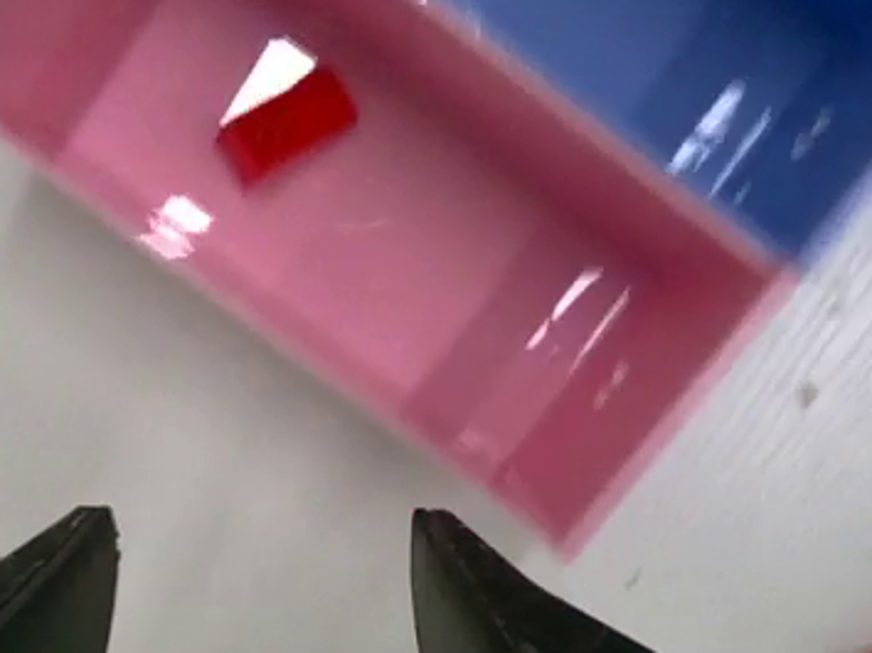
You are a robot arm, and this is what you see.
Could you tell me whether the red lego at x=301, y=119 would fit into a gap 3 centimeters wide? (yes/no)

Yes.

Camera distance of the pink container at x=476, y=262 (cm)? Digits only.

26.2

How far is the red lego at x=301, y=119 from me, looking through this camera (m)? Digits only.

0.245

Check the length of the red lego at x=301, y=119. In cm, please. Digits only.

3.5

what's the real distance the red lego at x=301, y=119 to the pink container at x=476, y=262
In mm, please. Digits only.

60

